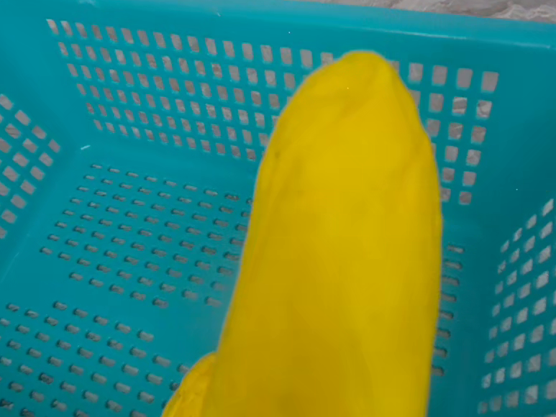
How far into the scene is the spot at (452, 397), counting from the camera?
225 millimetres
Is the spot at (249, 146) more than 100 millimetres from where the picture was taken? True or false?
true
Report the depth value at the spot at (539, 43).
186 millimetres
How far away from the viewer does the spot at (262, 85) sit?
254 millimetres
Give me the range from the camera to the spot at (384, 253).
72 millimetres
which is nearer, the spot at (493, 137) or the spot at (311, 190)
the spot at (311, 190)
